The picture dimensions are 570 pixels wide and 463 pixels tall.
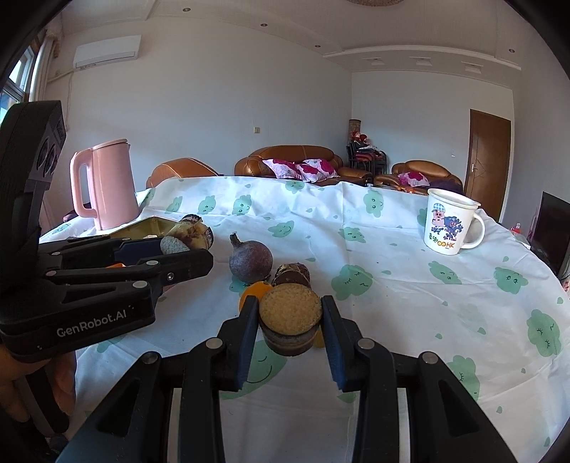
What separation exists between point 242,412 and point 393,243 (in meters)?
0.330

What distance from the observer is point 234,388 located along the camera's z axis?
0.205ft

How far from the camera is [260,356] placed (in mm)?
157

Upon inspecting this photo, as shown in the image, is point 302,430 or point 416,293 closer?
point 302,430

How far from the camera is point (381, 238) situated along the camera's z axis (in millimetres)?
357

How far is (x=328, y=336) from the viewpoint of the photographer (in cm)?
9.1

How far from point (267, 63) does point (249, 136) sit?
127.0 centimetres

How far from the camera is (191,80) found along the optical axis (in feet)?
6.192

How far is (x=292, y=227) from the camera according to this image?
1.284 feet

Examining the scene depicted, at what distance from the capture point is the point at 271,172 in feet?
8.448

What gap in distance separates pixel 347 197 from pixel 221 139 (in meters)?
2.601

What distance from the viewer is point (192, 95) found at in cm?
199.5

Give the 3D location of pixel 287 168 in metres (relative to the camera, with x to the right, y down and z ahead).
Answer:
(-0.003, -0.940, 2.558)

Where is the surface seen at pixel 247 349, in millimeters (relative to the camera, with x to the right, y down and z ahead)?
(-17, 43, 82)

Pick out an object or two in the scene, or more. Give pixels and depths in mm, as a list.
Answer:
- stem nub [235, 240]: 230 mm

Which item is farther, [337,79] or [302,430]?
[337,79]

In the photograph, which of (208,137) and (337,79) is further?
(337,79)

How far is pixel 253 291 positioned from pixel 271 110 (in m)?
3.373
